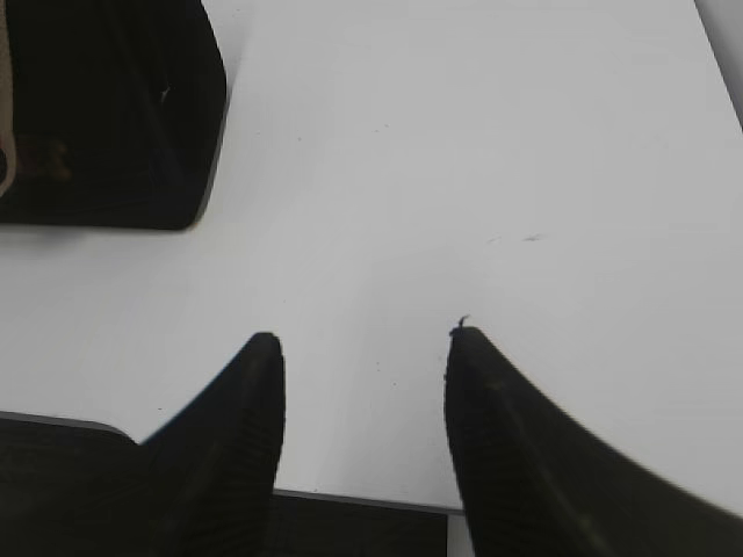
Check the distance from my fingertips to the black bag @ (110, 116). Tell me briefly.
The gap between the jaw tips and the black bag @ (110, 116) is about 274 mm.
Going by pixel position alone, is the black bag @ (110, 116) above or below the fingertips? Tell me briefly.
The black bag @ (110, 116) appears above the fingertips in the image.
